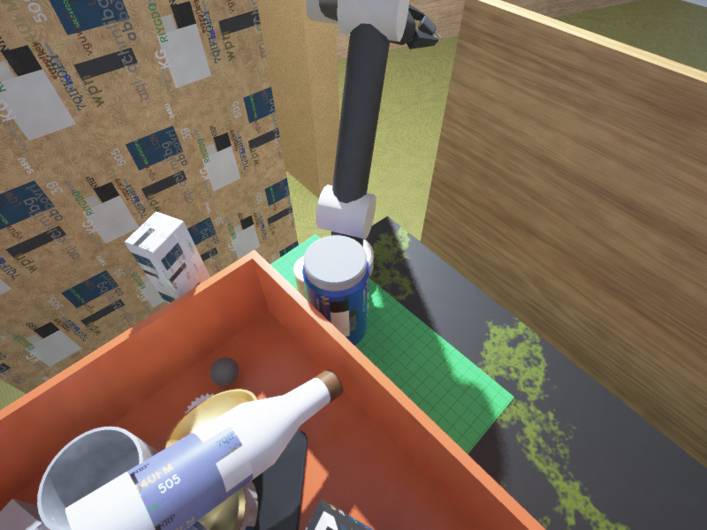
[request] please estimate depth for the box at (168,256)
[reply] 16.1 inches
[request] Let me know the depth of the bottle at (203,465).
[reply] 12.1 inches
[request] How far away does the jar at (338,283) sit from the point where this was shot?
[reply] 16.3 inches
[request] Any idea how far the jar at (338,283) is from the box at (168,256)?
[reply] 6.9 inches
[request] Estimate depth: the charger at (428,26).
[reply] 32.1 inches
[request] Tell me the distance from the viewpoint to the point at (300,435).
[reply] 17.8 inches
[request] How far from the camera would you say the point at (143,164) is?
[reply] 28.3 inches
